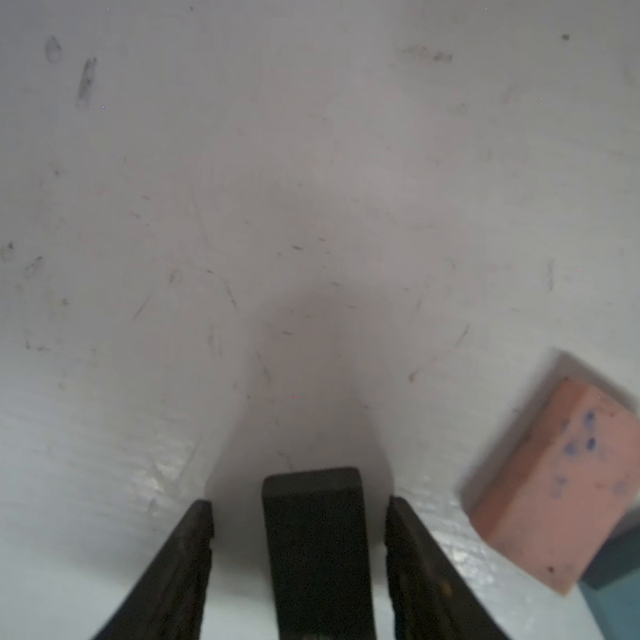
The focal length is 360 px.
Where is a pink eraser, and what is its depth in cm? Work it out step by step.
Location: (589, 454)
Edge pixels: (513, 561), (622, 406)
Span in pixels = √((622 − 513)² + (561 − 406)²) = 189 px
Real span ≈ 4.2 cm
Distance = focal length × real span / span in pixels = 360 × 4.2 / 189 = 8.0 cm
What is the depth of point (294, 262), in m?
0.088
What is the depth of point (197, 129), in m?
0.086
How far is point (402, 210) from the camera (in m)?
0.086
